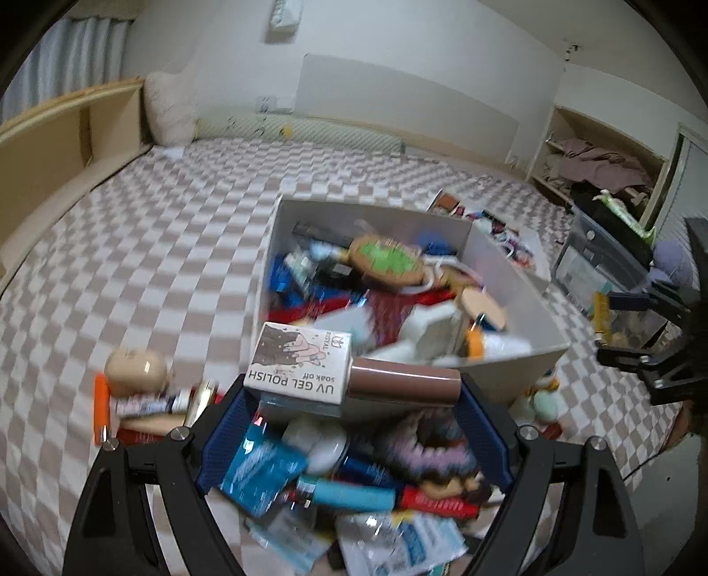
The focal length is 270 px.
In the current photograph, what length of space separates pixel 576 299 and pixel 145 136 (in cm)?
144.3

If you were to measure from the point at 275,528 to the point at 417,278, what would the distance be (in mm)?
290

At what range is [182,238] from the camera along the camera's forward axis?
15.96 inches

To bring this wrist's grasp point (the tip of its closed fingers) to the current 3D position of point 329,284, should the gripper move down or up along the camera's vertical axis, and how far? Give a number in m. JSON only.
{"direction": "up", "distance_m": 0.056}

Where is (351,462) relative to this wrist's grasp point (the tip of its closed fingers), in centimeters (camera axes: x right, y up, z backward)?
(0.0, -10.1, -7.5)

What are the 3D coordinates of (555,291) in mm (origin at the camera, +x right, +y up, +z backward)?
(493, 30, -523)

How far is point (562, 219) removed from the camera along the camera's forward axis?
96.0 cm

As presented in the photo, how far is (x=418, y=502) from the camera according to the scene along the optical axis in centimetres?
17.4

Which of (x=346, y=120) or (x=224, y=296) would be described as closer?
(x=224, y=296)

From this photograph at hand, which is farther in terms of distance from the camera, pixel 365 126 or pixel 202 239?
pixel 365 126

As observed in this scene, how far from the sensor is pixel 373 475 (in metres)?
0.198

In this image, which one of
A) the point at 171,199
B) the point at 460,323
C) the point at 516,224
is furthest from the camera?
the point at 516,224

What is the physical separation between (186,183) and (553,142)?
1781 mm

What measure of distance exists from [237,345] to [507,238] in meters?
0.661

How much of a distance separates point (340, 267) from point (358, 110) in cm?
106.2

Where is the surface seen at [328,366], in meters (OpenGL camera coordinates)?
(-0.008, -0.023, -0.097)

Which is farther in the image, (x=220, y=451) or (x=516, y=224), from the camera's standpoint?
(x=516, y=224)

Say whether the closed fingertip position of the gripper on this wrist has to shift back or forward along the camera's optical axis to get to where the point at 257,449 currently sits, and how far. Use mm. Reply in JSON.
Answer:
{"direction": "forward", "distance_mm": 48}

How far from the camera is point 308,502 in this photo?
0.170 meters

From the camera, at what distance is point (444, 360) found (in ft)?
0.736

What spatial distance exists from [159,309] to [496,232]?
0.742 m

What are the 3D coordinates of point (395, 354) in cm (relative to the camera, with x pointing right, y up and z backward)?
(3.2, -3.7, -19.7)

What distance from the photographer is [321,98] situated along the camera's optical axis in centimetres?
92.2

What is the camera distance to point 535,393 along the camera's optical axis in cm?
29.4

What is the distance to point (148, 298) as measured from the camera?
0.297m

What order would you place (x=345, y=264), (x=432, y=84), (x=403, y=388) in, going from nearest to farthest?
(x=403, y=388) → (x=345, y=264) → (x=432, y=84)

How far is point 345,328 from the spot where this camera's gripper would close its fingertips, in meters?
0.092
